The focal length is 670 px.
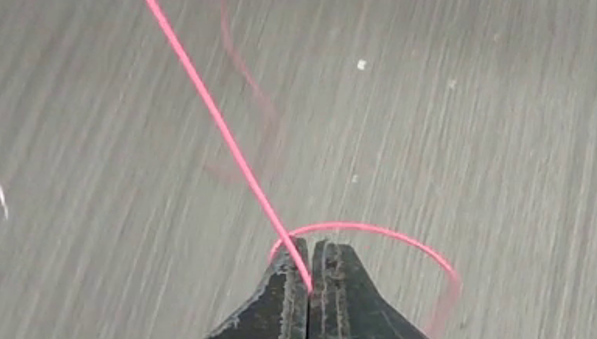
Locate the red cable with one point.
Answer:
(171, 31)

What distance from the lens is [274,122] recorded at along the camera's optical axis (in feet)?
1.43

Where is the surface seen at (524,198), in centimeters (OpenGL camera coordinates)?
(14.5, -1.8, -42.1)

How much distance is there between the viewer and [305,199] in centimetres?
41.8

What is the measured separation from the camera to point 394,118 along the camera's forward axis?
0.44 m

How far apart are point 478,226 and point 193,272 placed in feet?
0.58

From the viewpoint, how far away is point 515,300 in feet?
1.31

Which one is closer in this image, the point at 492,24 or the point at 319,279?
the point at 319,279

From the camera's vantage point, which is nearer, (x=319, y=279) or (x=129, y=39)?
(x=319, y=279)

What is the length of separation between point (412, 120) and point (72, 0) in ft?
0.80

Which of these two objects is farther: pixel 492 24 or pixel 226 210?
pixel 492 24

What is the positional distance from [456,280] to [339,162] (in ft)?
0.34

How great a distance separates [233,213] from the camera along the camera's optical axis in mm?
414

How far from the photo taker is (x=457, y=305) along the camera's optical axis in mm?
397

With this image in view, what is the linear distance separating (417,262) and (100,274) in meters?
0.19

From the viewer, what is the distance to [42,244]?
40.6 cm

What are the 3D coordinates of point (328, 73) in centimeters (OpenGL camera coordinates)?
(2.1, 6.4, -44.8)

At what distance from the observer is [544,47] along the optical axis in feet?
1.50
